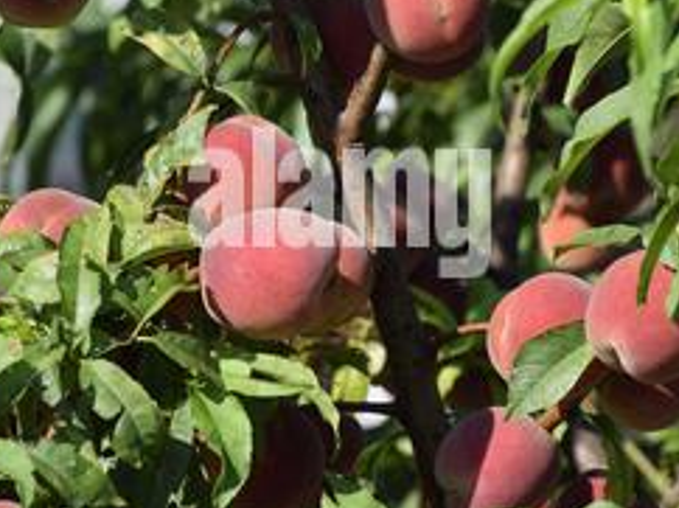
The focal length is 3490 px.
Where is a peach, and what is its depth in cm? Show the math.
Location: (284, 273)
Edge pixels: (200, 273), (371, 273)
Apparent span = 371 - 200 = 171 px
Physical span ~ 7.9 cm
Depth = focal length * physical span / apparent span = 3490 * 7.9 / 171 = 161.2 cm
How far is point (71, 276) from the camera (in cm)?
156.7
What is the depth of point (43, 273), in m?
1.589
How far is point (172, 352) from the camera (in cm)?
158.7
